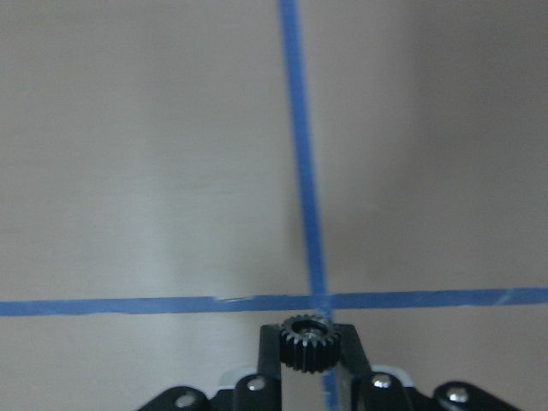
To fit around the bearing gear, the fingers should spread 0.022 m.
From the viewpoint of this photo, the bearing gear is 0.142 m away.
